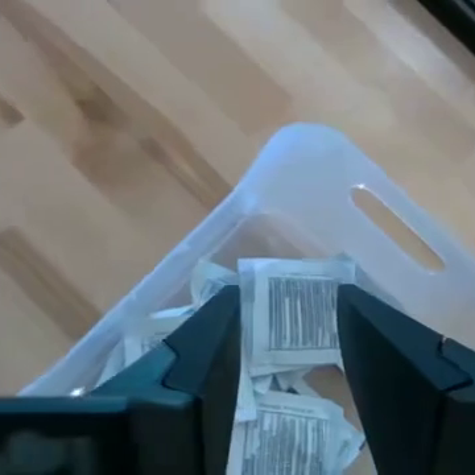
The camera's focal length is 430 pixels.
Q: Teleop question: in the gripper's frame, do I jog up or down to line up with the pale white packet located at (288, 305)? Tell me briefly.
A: The gripper should go down.
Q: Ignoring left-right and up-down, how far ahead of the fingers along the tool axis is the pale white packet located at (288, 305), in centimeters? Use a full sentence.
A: Measured along the approach axis, the fingertips are short of the pale white packet located at (288, 305) by 9.3 cm.
